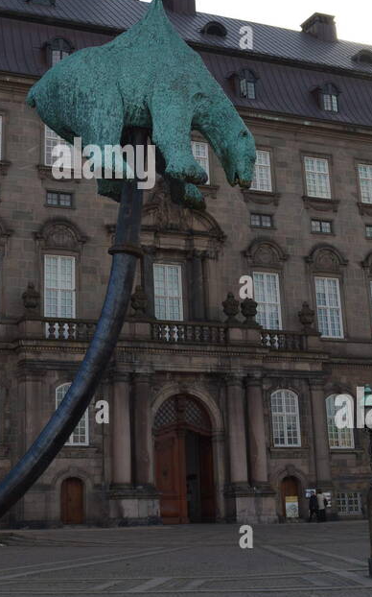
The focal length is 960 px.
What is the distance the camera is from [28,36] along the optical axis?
38.5 m

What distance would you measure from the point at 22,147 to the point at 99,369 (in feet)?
98.5

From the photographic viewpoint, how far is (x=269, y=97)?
43.2 meters

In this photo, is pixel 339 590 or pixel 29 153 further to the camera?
pixel 29 153

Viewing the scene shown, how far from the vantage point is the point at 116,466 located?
112 ft

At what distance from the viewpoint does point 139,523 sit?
1344 inches

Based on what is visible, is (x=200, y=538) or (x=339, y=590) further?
(x=200, y=538)

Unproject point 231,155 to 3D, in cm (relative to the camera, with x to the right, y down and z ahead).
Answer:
(46, -143, 963)

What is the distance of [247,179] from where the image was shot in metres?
9.81

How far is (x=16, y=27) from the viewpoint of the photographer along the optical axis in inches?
1515

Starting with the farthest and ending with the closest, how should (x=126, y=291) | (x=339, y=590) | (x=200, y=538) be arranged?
(x=200, y=538) → (x=339, y=590) → (x=126, y=291)

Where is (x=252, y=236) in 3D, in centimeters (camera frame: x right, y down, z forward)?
(277, -261, 4060)

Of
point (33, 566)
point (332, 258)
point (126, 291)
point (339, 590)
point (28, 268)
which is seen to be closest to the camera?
point (126, 291)

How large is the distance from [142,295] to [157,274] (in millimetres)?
2730

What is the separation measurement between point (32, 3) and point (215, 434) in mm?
20678

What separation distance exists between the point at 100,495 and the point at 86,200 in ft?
36.5

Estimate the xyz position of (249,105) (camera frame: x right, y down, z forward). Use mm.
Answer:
(2812, -8489, 42129)

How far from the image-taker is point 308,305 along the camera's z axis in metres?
40.5

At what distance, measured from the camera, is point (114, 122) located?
8.91 meters

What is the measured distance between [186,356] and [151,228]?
18.1 ft

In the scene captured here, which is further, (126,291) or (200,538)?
(200,538)

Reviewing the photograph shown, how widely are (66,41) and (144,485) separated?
17.9 m

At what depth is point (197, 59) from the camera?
9489 millimetres
